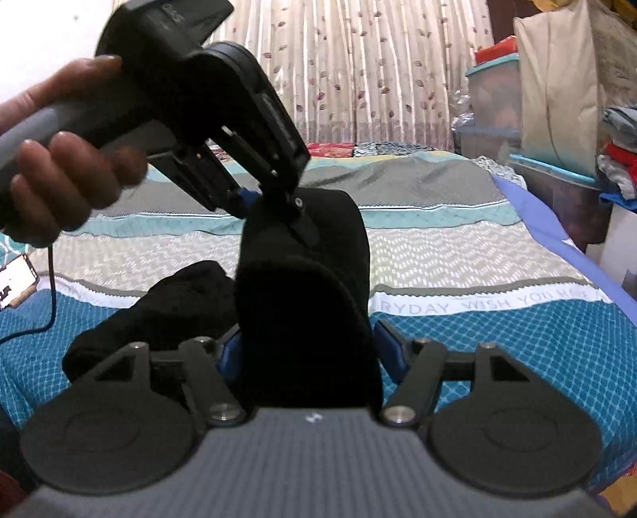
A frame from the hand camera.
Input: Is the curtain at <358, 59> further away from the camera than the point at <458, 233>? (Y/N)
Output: Y
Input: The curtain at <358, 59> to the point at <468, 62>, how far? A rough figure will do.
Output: 56 cm
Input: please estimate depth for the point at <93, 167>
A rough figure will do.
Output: 10 cm
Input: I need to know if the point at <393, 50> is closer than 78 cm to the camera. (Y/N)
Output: N
